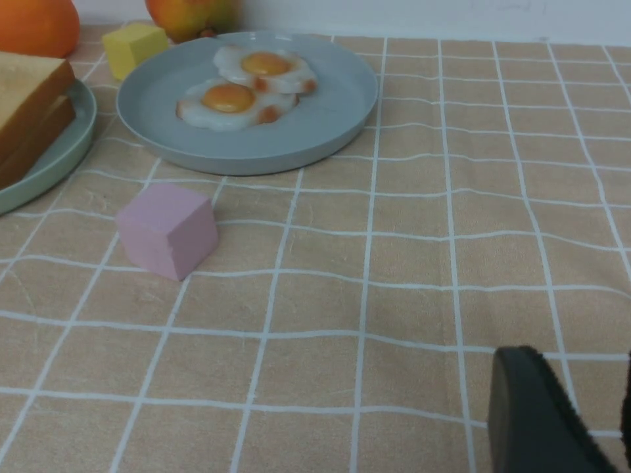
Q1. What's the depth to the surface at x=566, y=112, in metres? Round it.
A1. 0.44 metres

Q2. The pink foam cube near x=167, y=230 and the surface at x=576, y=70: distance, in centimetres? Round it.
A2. 38 centimetres

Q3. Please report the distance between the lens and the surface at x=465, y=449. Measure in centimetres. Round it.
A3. 24 centimetres

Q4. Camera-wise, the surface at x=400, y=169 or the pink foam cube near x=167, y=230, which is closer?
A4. the pink foam cube near x=167, y=230

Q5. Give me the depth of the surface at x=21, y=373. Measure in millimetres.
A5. 280 millimetres

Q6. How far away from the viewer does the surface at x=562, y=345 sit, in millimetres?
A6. 281 millimetres

